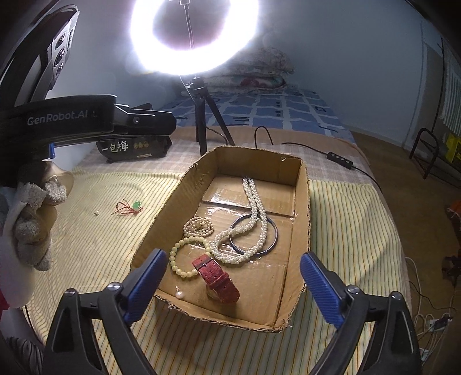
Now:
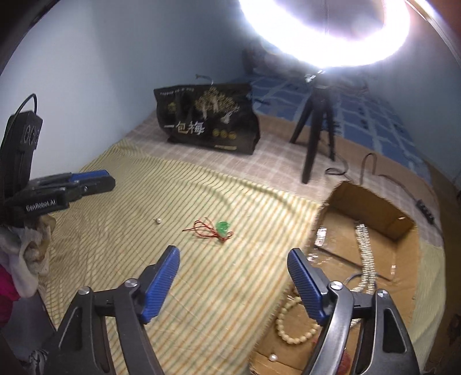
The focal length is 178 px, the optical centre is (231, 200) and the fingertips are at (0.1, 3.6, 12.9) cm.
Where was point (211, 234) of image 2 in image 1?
[129, 211]
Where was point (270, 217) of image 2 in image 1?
[169, 191]
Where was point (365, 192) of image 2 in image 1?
[239, 150]
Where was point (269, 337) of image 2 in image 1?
[168, 275]
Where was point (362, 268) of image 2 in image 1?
[251, 209]
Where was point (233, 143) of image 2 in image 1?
[148, 151]
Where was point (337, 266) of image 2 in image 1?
[224, 212]
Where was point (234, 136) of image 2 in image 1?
[147, 144]
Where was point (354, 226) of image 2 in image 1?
[242, 181]
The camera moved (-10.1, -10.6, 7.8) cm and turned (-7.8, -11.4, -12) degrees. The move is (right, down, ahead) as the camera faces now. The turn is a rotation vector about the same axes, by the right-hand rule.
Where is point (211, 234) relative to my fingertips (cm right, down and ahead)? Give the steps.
Same point in image 1: (129, 211)
Lens distortion: large, but it mostly cancels out here
Corrected for the turn = (129, 211) rotated by (7.8, 11.4, 12) degrees = (173, 171)
Disparity in y = 171 - 234 = -63 px
Pixels from centre = 171 - 200 = -29 px
Depth = (focal length * move down - pixels from centre * move ahead) / disparity = (178 * (-10.6) - (-29) * 7.8) / (-63) = (-1886.8 - (-226.2)) / (-63) = -1660.6 / (-63) = 26.4 cm
Right of the camera = (x - centre x) * depth / focal length = (211 - 231) * 26.4 / 178 = -3.0 cm
Down from the camera = (y - centre y) * depth / focal length = (234 - 200) * 26.4 / 178 = 5.0 cm
Offset = (right, down, depth) - fingertips = (-3.0, 5.0, 26.4) - (0.1, 3.6, 12.9) = (-3.1, 1.4, 13.5) cm
Between the fingers? no
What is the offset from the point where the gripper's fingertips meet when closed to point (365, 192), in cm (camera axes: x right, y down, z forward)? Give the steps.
Same point in image 1: (239, 150)
Lens distortion: too large to triangulate
Depth by eye ~ 20.5 cm
Right of the camera ~ 19.5 cm
Down from the camera ~ -1.1 cm
Offset = (right, down, depth) - fingertips = (19.5, -1.1, 20.5) - (0.1, 3.6, 12.9) = (19.4, -4.7, 7.6) cm
Between the fingers? no
